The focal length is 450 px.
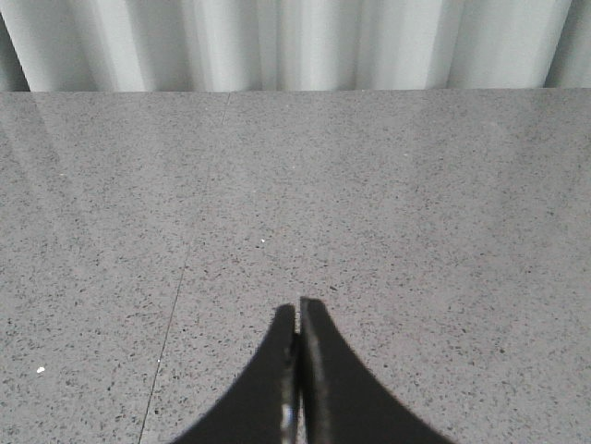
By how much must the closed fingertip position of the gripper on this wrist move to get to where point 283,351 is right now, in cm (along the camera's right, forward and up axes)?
(-0.5, -2.9, 0.5)

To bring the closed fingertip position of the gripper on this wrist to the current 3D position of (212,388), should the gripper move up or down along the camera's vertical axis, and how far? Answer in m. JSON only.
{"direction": "down", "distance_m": 0.083}

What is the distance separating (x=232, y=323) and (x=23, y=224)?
0.760ft

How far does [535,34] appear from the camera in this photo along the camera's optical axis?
60.7 centimetres

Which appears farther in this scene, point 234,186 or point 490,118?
point 490,118

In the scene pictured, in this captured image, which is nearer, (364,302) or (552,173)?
(364,302)

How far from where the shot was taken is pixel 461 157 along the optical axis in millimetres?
504

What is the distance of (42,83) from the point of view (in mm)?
635

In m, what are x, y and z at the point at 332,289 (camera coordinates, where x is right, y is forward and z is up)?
(0.032, 0.360, -0.062)

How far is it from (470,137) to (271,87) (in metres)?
0.287

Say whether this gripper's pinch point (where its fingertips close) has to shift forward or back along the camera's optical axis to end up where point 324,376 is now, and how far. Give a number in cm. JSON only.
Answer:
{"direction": "back", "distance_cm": 3.8}

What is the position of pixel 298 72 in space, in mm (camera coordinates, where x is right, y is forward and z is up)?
(9, 641, 195)

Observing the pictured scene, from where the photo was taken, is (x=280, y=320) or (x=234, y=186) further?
(x=234, y=186)

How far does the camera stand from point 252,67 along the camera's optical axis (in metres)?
0.637

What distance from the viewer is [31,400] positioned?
0.960 feet

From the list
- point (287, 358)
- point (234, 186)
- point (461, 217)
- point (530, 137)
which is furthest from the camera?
point (530, 137)

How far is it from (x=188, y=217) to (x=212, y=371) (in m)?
0.163

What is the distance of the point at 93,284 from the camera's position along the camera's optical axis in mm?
367

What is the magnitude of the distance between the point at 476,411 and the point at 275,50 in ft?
1.664

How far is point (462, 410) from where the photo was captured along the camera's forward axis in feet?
0.941

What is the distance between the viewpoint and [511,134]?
1.779ft

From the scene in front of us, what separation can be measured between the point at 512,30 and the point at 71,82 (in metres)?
0.612

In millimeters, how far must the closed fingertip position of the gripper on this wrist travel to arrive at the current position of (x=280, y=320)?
18

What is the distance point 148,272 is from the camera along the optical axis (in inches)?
14.80

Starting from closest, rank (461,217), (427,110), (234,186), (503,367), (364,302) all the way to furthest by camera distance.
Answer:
1. (503,367)
2. (364,302)
3. (461,217)
4. (234,186)
5. (427,110)

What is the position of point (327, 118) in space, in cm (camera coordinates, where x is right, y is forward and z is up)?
(4.4, 57.4, 11.7)

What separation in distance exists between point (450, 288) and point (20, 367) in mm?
316
